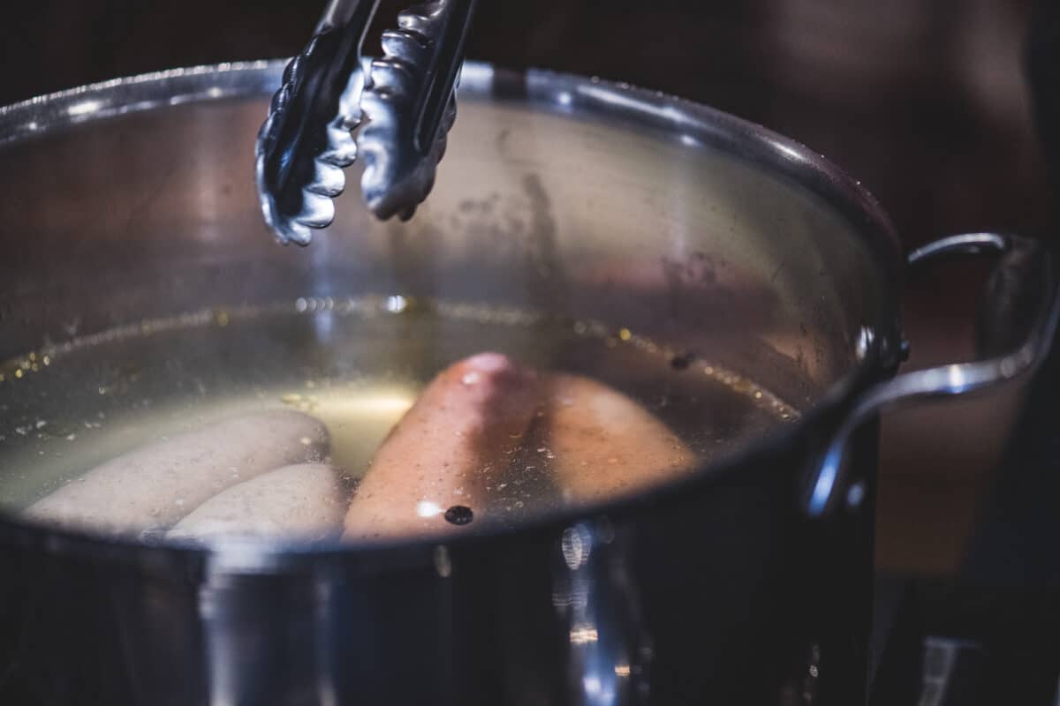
depth to the sausage at x=180, y=473 = 57.2 cm
